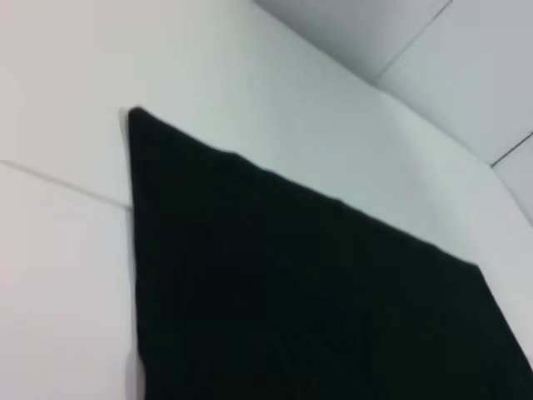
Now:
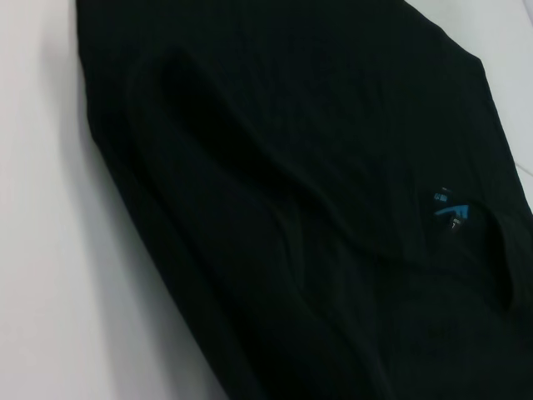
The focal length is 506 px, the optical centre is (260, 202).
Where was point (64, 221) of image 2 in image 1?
out of view
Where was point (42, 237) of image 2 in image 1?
out of view
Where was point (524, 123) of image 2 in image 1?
[530, 314]
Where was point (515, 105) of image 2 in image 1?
[518, 298]
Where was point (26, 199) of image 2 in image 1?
out of view
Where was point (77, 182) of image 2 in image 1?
out of view
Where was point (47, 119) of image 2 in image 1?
out of view
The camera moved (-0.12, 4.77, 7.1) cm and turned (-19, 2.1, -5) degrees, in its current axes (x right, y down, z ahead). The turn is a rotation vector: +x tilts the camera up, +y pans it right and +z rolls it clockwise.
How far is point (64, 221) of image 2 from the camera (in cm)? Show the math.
Same point in image 1: out of view, so can't triangulate
Depth by eye ≈ 18.6 cm
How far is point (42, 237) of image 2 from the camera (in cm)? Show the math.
Same point in image 1: out of view, so can't triangulate
Depth by eye ≈ 17.7 cm
